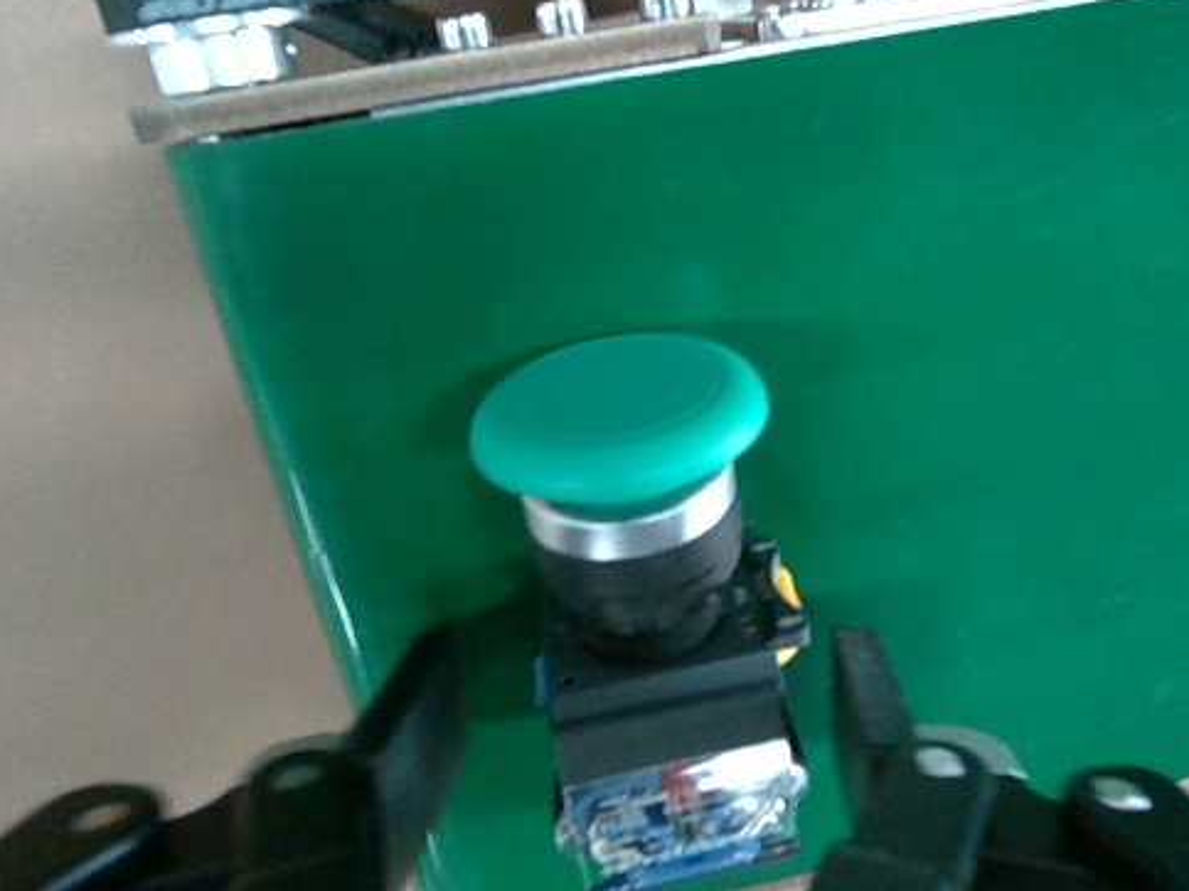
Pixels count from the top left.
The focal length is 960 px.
longest dimension the green-capped button
(in centimetres) Tell me briefly.
Answer: I'd put the green-capped button at 4 centimeters.
